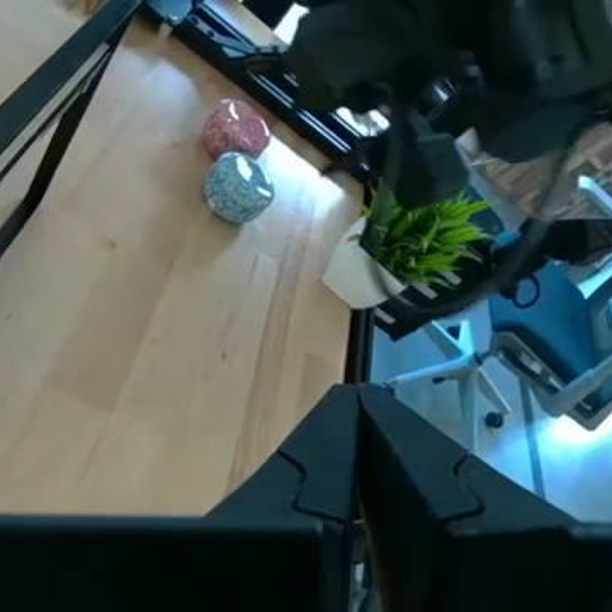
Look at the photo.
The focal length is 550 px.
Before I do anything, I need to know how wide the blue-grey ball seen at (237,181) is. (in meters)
0.062 m

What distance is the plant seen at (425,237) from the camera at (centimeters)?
48.1 cm

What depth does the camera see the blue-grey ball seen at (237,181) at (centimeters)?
49.1 cm

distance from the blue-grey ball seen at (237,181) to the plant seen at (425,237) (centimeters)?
17.4 cm

